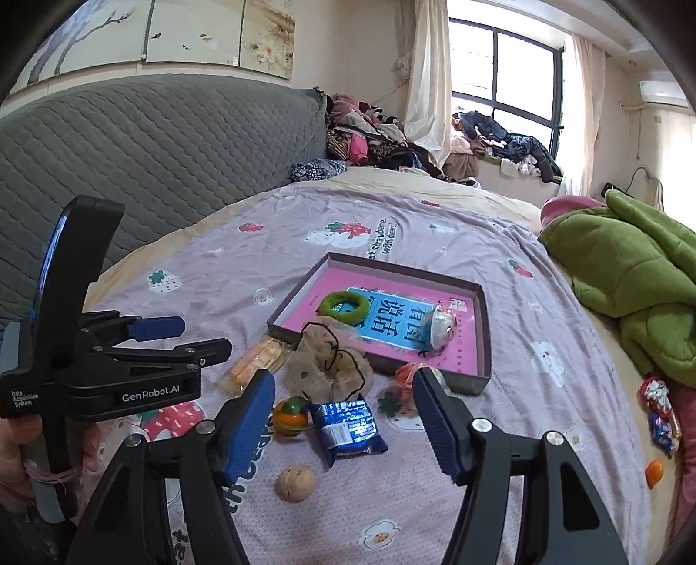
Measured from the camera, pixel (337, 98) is 164 centimeters away.
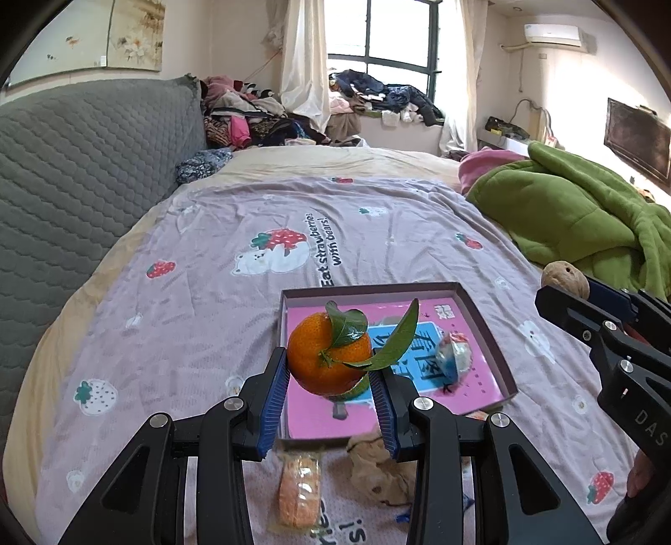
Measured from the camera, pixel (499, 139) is 206 centimeters away.
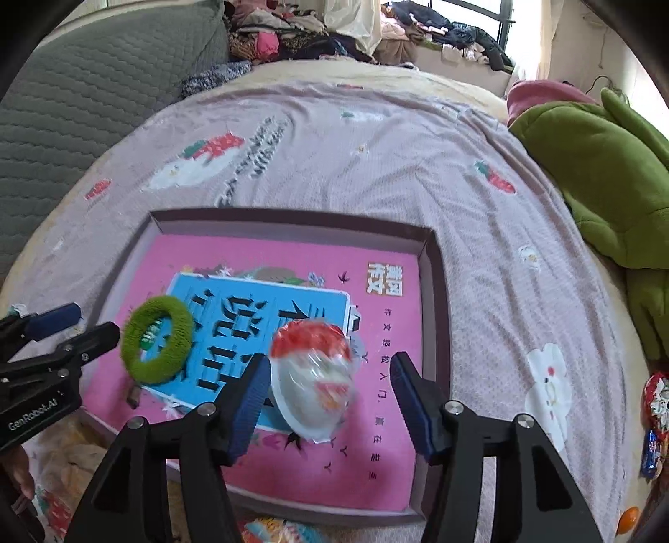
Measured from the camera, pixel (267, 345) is 18 centimeters away.
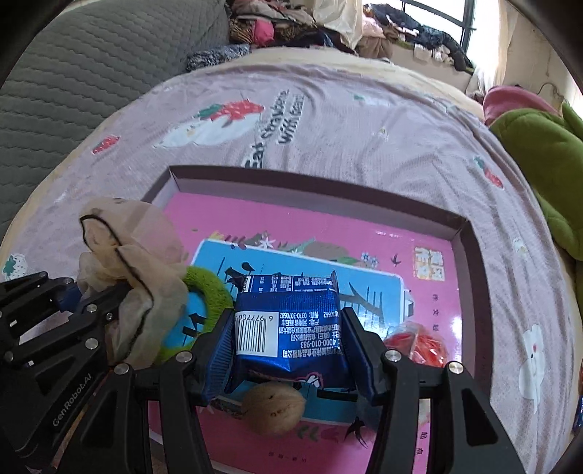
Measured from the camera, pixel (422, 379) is 6 centimeters away.
